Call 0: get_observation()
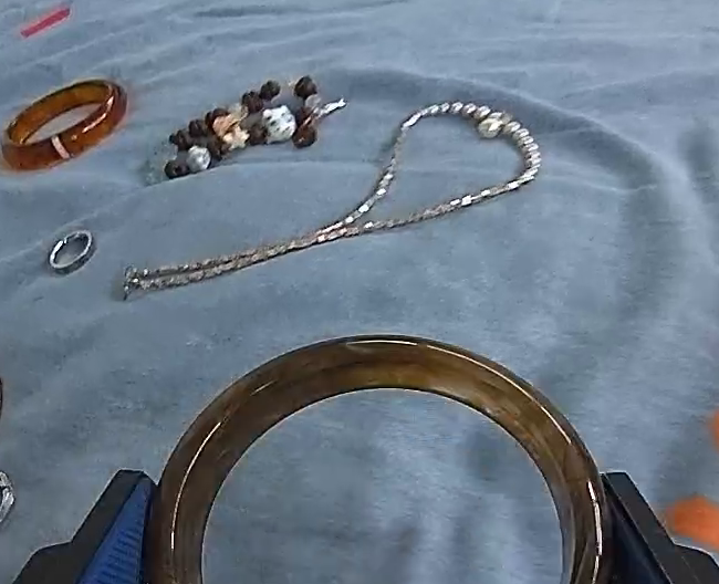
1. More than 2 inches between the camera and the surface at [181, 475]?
Yes.
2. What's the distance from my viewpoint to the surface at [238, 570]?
6.2 inches.
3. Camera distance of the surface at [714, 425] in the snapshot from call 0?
6.3 inches.
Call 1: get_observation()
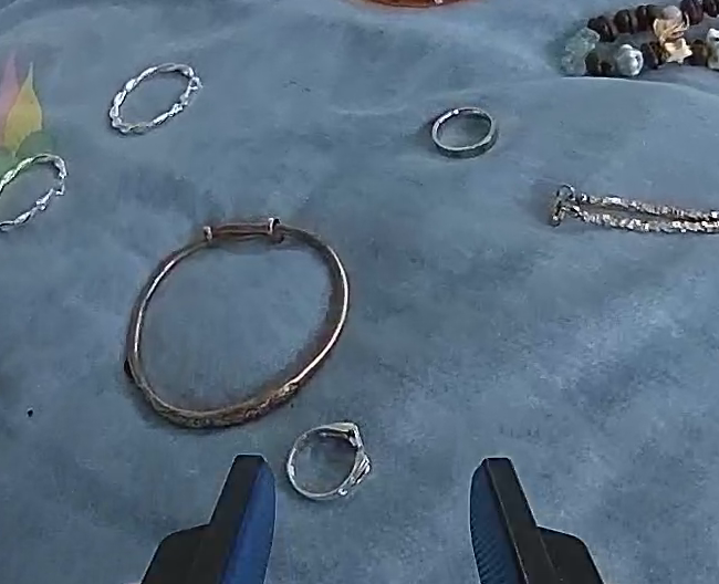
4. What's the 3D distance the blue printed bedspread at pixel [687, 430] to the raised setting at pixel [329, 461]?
3.3 inches.
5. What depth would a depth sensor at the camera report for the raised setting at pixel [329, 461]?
6.3 inches.
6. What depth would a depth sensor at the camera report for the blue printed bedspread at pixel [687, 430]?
5.5 inches.
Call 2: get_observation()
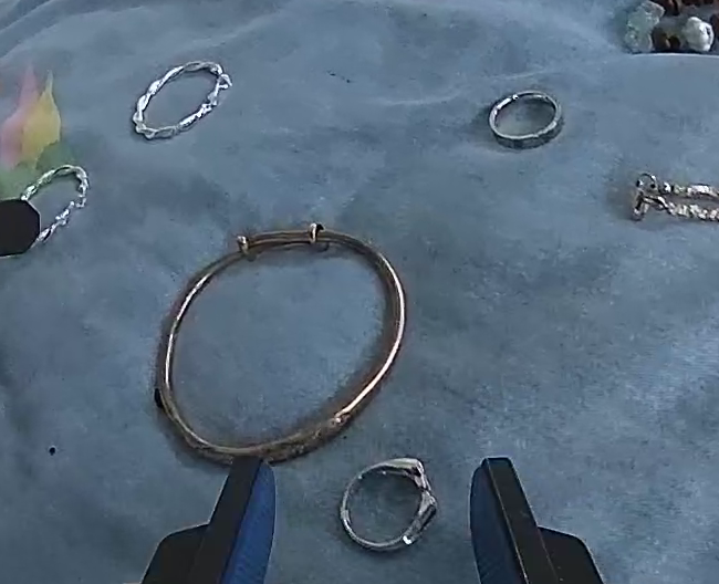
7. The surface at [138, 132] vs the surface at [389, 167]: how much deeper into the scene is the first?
1.9 inches.
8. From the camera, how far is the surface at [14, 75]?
12.3 inches.
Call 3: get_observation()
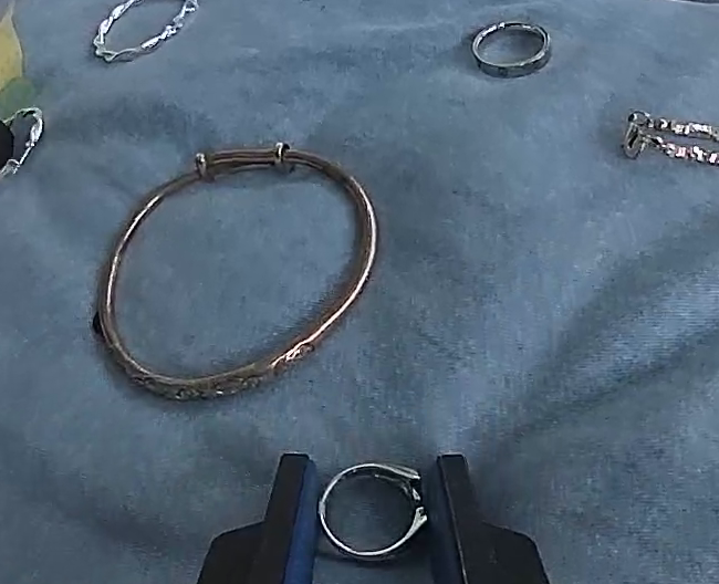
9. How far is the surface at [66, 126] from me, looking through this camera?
7.8 inches.
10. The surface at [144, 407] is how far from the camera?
5.4 inches.
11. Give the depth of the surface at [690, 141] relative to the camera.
5.4 inches.
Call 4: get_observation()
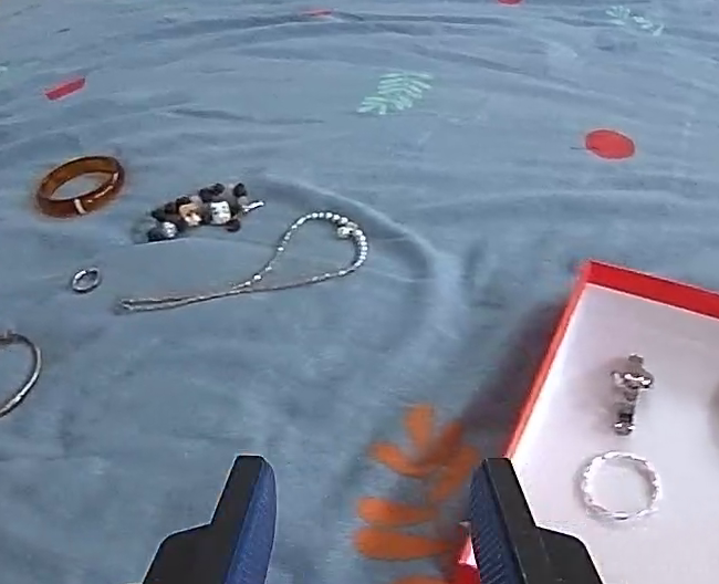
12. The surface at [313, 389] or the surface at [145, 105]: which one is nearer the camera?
The surface at [313, 389].
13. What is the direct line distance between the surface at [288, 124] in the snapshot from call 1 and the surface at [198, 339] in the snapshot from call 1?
3.4 inches.
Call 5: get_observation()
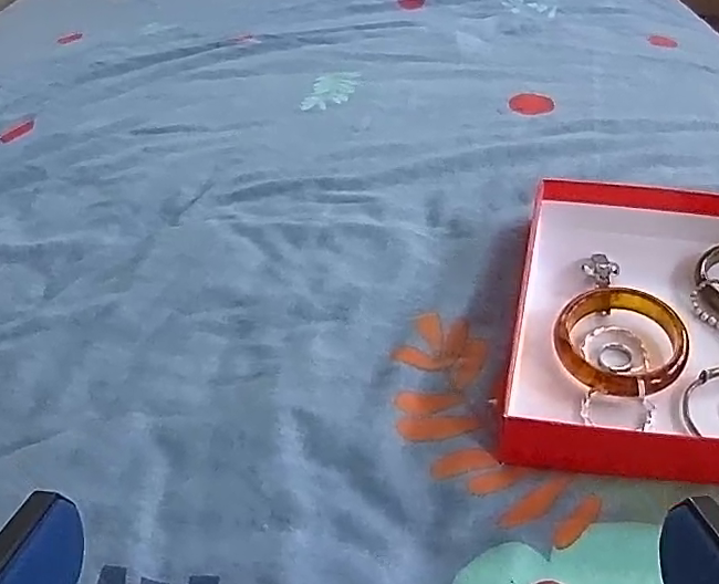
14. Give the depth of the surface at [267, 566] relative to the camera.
11.2 inches.
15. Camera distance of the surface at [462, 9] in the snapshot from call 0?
14.5 inches.
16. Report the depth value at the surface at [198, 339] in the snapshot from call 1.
7.6 inches.
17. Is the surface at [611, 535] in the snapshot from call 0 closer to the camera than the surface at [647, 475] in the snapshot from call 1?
Yes.
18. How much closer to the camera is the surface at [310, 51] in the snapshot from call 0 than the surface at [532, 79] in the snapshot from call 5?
12.8 inches.
